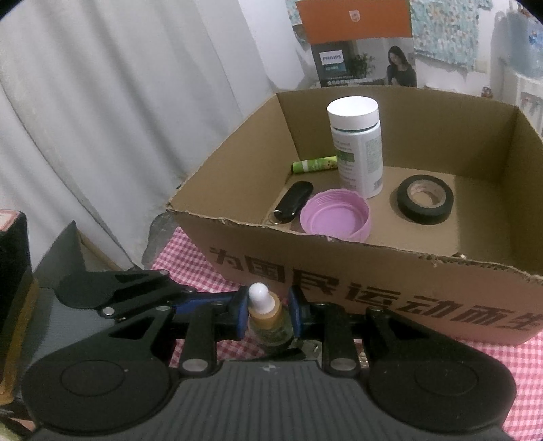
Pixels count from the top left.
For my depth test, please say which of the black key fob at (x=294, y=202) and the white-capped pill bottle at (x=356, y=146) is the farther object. The black key fob.
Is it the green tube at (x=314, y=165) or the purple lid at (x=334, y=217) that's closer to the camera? The purple lid.
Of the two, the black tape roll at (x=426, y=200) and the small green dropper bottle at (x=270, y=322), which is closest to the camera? The small green dropper bottle.
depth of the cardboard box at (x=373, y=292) 0.142 meters.
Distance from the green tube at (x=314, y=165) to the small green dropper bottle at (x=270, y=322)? 0.246 meters.
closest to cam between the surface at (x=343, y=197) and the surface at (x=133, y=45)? The surface at (x=343, y=197).
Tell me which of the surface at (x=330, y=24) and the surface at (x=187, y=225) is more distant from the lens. The surface at (x=330, y=24).
